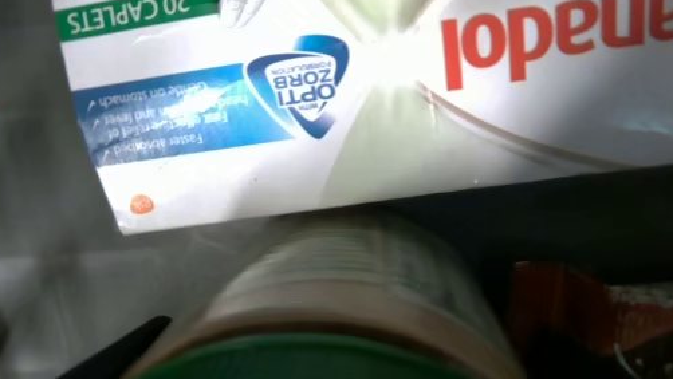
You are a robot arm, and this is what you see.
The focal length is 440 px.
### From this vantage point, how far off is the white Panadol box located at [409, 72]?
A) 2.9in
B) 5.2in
A

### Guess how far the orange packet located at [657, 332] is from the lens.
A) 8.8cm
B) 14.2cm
A

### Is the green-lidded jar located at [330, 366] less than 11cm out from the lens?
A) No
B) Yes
B

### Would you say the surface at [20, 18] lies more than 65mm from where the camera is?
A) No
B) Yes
B

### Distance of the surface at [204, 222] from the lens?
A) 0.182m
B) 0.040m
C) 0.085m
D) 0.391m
C

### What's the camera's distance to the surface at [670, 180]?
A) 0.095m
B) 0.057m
A

